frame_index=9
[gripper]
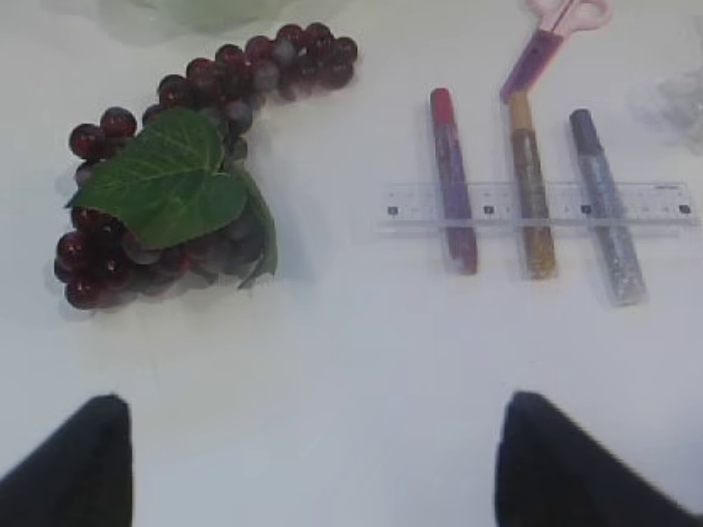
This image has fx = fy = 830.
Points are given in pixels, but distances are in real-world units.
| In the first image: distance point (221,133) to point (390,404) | 16.4 centimetres. |
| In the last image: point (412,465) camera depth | 36.8 centimetres. |
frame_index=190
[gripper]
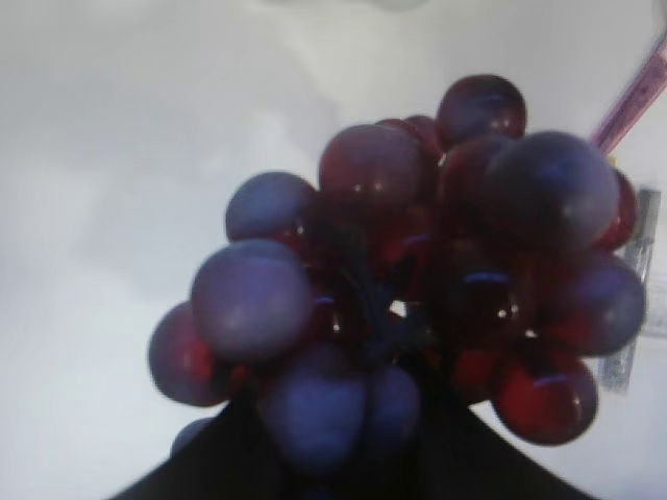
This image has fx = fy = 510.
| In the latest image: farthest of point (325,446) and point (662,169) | Point (662,169). |
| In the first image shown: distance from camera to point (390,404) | 38.4 centimetres. |
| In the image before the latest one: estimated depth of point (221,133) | 42.9 centimetres. |
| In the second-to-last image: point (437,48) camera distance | 53.6 centimetres. |
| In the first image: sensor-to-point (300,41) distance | 50.0 centimetres. |
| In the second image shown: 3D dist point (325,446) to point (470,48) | 29.2 centimetres. |
